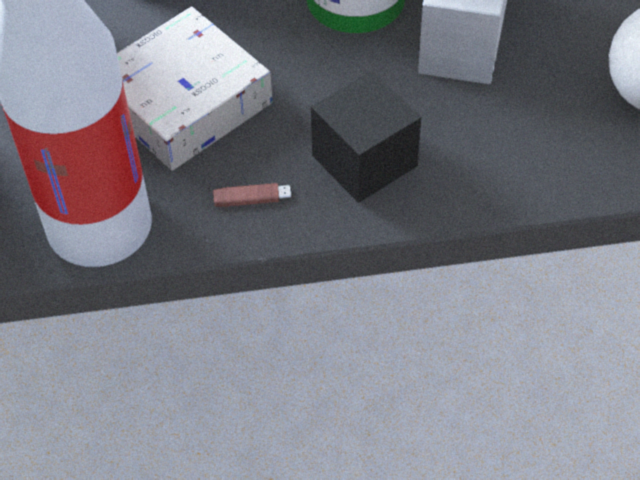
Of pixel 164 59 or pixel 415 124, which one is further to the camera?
pixel 164 59

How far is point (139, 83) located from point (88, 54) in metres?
0.155

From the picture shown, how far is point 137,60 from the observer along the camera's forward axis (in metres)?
0.743

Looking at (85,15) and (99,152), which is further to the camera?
(99,152)

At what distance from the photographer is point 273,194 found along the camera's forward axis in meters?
0.713

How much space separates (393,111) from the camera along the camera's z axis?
2.285 ft

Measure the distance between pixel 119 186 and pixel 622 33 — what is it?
0.303 m

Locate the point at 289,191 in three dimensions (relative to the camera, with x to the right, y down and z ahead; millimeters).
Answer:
(-18, -28, 716)

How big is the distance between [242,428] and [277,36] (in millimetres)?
811

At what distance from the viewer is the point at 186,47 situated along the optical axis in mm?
748

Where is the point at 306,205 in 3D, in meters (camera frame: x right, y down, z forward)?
(-0.008, -0.020, 0.715)

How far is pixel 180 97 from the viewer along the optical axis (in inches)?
28.56

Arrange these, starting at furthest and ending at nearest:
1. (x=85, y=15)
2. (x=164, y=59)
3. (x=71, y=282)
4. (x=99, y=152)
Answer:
(x=164, y=59), (x=71, y=282), (x=99, y=152), (x=85, y=15)

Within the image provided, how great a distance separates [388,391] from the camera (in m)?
1.542

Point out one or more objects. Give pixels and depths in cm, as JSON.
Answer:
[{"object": "plug", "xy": [250, 194], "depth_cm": 71.3}, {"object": "block", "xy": [365, 136], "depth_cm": 68.6}]

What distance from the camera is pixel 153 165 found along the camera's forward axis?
0.734m

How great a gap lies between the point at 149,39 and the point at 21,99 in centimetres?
18.3

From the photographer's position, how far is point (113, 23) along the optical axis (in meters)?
0.801
